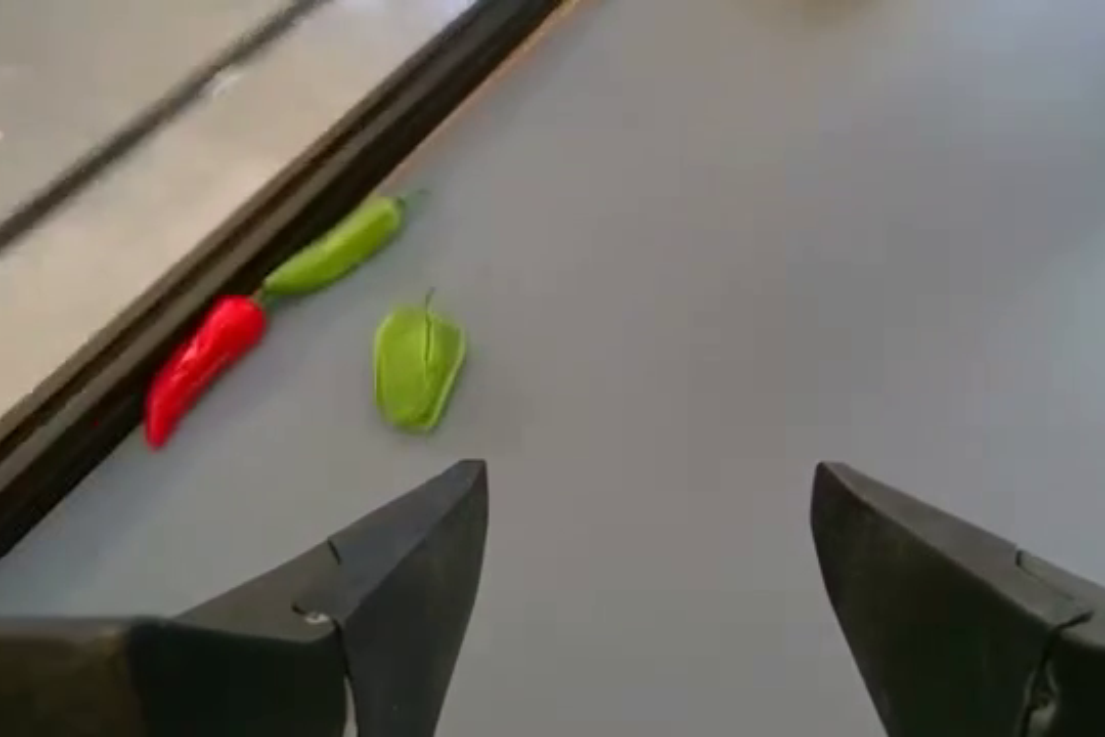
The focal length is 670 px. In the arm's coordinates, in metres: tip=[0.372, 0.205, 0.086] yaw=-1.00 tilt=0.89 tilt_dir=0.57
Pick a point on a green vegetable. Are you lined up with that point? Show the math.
Green vegetable: pixel (418, 355)
Going straight down, the gripper lands at: (633, 607)
Offset right in the image ≈ -0.066 m
Offset up in the image ≈ 0.072 m
Image right, in the arm's axes = (cos(yaw), sin(yaw)) = (cos(-1.00), sin(-1.00)) = (0.540, -0.841)
Image up, in the arm's axes = (-sin(yaw), cos(yaw)) = (0.841, 0.540)
Move = offset right * image right + offset up * image up = -0.066 * (0.540, -0.841) + 0.072 * (0.841, 0.540) = (0.025, 0.094) m
Target = tip + move = (0.372, 0.205) + (0.025, 0.094) = (0.397, 0.299) m
Length of the move = sqrt(0.025^2 + 0.094^2) = 0.097 m
Lined up (within 0.02 m)? 0.097 >= 0.02, so no
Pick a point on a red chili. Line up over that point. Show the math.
Red chili: pixel (232, 328)
Going straight down, the gripper lands at: (633, 607)
Offset right in the image ≈ -0.129 m
Offset up in the image ≈ 0.084 m
Image right, in the arm's axes = (cos(yaw), sin(yaw)) = (cos(-1.00), sin(-1.00)) = (0.540, -0.841)
Image up, in the arm's axes = (-sin(yaw), cos(yaw)) = (0.841, 0.540)
Move = offset right * image right + offset up * image up = -0.129 * (0.540, -0.841) + 0.084 * (0.841, 0.540) = (0.001, 0.154) m
Target = tip + move = (0.372, 0.205) + (0.001, 0.154) = (0.373, 0.359) m
Length of the move = sqrt(0.001^2 + 0.154^2) = 0.154 m
Lined up before the move (within 0.02 m)? 0.154 >= 0.02, so no
